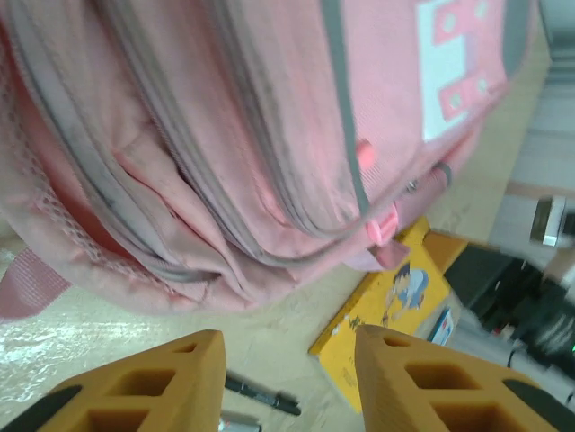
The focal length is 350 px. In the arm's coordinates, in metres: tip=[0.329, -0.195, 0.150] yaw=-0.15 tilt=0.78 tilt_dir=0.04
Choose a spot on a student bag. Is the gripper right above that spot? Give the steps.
Student bag: pixel (269, 135)
Where the gripper would land: (162, 255)
Offset right in the picture ≈ 0.048 m
Offset up in the picture ≈ 0.047 m
Picture right, in the arm's axes = (cos(yaw), sin(yaw)) = (cos(-0.15), sin(-0.15)) = (0.989, -0.149)
Picture up, in the arm's axes = (-sin(yaw), cos(yaw)) = (0.149, 0.989)
Move = offset right · picture right + offset up · picture up = 0.048 · (0.989, -0.149) + 0.047 · (0.149, 0.989) = (0.054, 0.039) m
Target = tip + move = (0.329, -0.195) + (0.054, 0.039) = (0.383, -0.156) m
Distance to move = √(0.054² + 0.039²) = 0.067 m
Lined up (within 0.02 m)? 0.067 ≥ 0.02, so no
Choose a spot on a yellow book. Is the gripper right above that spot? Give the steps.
Yellow book: pixel (395, 301)
Where the gripper would land: (162, 255)
Offset right in the picture ≈ 0.292 m
Offset up in the picture ≈ -0.167 m
Picture right, in the arm's axes = (cos(yaw), sin(yaw)) = (cos(-0.15), sin(-0.15)) = (0.989, -0.149)
Picture up, in the arm's axes = (-sin(yaw), cos(yaw)) = (0.149, 0.989)
Move = offset right · picture right + offset up · picture up = 0.292 · (0.989, -0.149) + (-0.167) · (0.149, 0.989) = (0.264, -0.209) m
Target = tip + move = (0.329, -0.195) + (0.264, -0.209) = (0.593, -0.404) m
Distance to move = √(0.264² + (-0.209)²) = 0.337 m
Lined up (within 0.02 m)? 0.337 ≥ 0.02, so no
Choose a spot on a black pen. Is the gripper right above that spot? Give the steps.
Black pen: pixel (265, 396)
Where the gripper would land: (162, 255)
Offset right in the picture ≈ 0.101 m
Offset up in the picture ≈ -0.189 m
Picture right, in the arm's axes = (cos(yaw), sin(yaw)) = (cos(-0.15), sin(-0.15)) = (0.989, -0.149)
Picture up, in the arm's axes = (-sin(yaw), cos(yaw)) = (0.149, 0.989)
Move = offset right · picture right + offset up · picture up = 0.101 · (0.989, -0.149) + (-0.189) · (0.149, 0.989) = (0.072, -0.202) m
Target = tip + move = (0.329, -0.195) + (0.072, -0.202) = (0.401, -0.397) m
Distance to move = √(0.072² + (-0.202)²) = 0.214 m
Lined up (within 0.02 m)? 0.214 ≥ 0.02, so no
